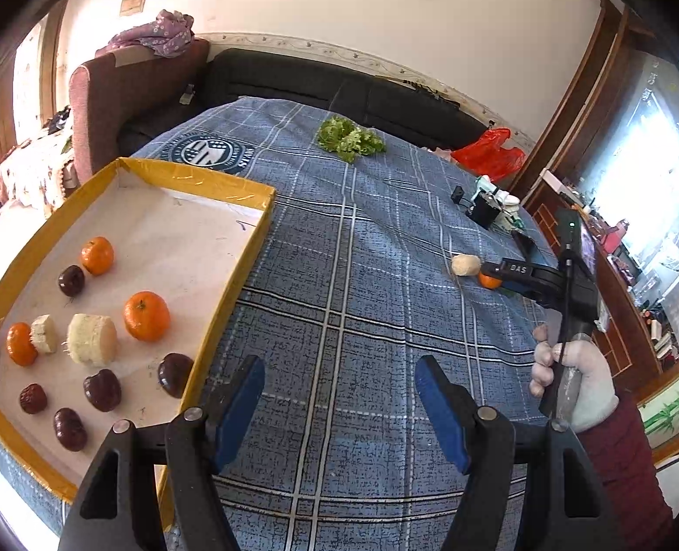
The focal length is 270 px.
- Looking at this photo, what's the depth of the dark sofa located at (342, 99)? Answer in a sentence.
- Seen from the camera, the dark sofa located at (342, 99) lies at a depth of 123.9 cm.
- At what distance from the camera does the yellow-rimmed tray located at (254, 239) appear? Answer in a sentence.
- The yellow-rimmed tray located at (254, 239) has a depth from the camera of 22.3 cm.
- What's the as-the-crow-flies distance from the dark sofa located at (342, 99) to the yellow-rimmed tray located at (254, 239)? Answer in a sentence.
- The real-world distance between the dark sofa located at (342, 99) and the yellow-rimmed tray located at (254, 239) is approximately 137.8 cm.
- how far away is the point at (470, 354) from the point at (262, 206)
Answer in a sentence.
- The Euclidean distance from the point at (262, 206) to the point at (470, 354) measures 27.8 cm.
